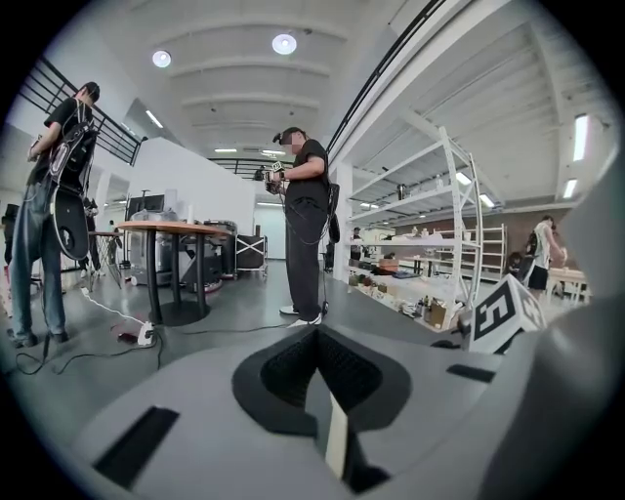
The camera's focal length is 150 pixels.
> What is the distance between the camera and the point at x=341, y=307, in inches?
59.3 inches
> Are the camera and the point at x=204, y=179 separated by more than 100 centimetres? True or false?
True
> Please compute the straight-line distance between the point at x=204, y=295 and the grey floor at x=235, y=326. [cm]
43.7 centimetres
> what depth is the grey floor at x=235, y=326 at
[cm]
98.9 centimetres
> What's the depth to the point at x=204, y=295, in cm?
111.2 centimetres
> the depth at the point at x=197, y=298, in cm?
107.0 centimetres
